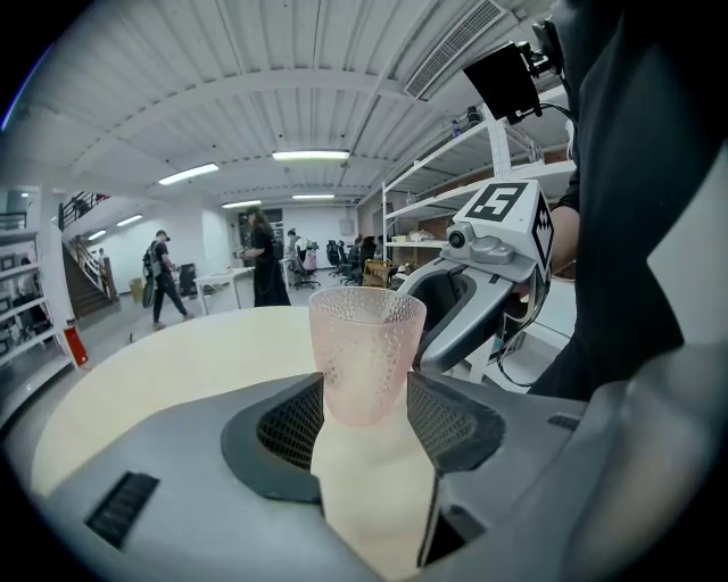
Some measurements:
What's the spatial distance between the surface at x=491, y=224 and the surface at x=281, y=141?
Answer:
4.119 metres.
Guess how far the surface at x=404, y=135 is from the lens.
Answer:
2.482 metres.
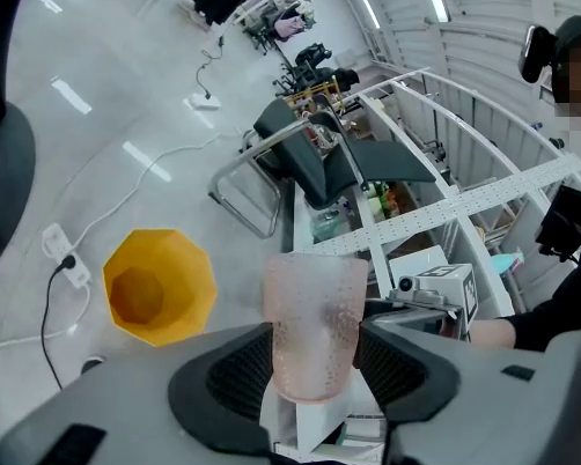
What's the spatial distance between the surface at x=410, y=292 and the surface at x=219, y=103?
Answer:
1.407 metres.
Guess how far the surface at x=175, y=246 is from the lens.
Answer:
0.376 metres.
